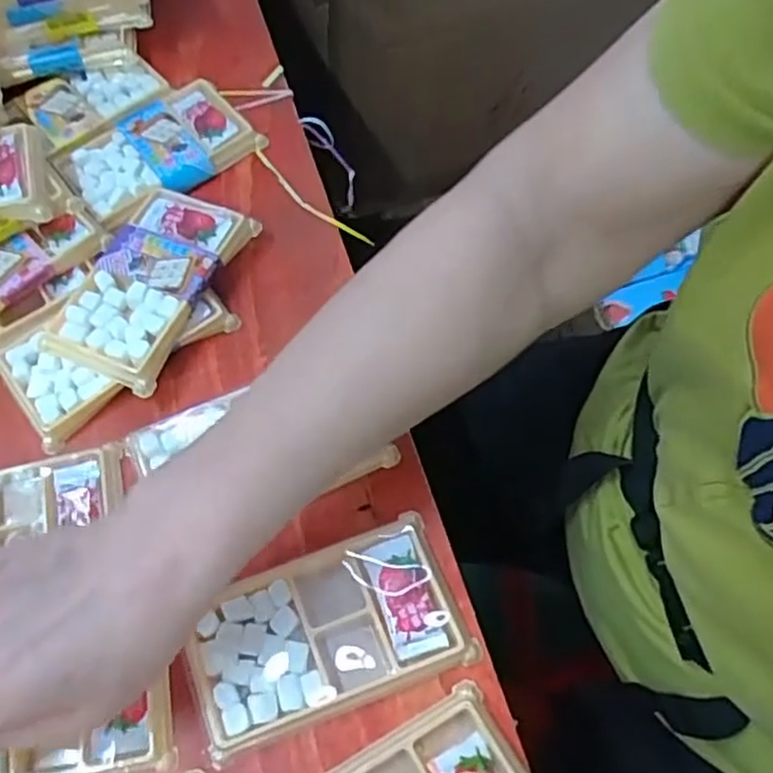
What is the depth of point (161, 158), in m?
0.486
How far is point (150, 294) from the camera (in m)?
0.422
